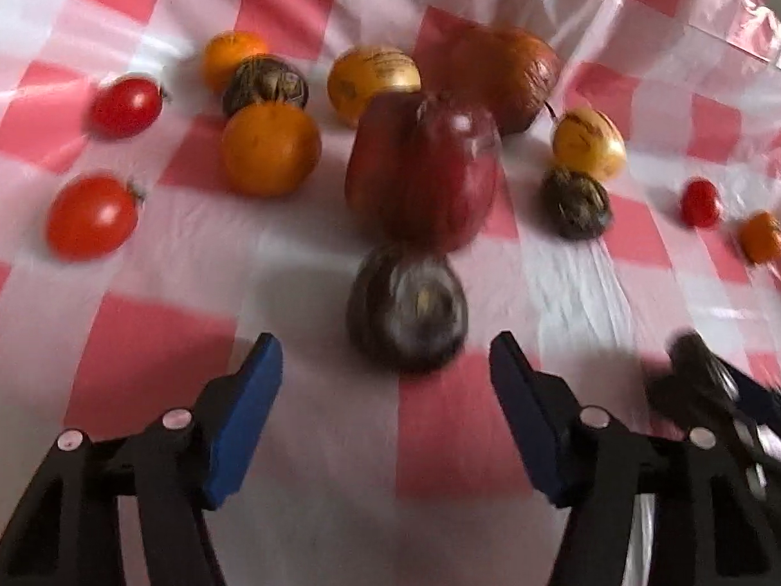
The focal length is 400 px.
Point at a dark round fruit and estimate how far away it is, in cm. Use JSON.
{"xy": [407, 308], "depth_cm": 11.9}
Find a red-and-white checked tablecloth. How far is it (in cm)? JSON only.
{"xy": [325, 430], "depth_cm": 11.4}
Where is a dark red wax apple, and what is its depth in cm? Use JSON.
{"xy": [422, 170], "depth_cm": 12.6}
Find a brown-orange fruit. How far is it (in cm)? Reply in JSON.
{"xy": [509, 73], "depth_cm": 18.8}
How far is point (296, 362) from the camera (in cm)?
12.6
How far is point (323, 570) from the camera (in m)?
0.086
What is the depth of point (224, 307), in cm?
13.2
